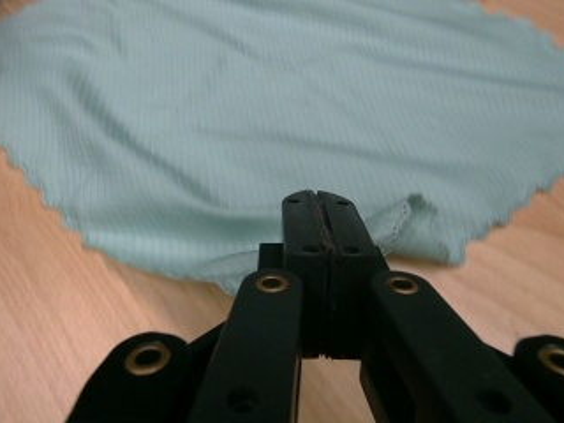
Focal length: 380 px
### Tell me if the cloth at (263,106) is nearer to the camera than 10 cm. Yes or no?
No.

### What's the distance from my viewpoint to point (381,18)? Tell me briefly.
Depth: 20.4 cm.

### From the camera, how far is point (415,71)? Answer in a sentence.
Its depth is about 18.5 cm.

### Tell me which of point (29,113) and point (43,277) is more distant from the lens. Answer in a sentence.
That's point (29,113).

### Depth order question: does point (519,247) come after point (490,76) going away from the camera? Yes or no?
No.

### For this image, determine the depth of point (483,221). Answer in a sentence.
Point (483,221) sits about 14.6 cm away.

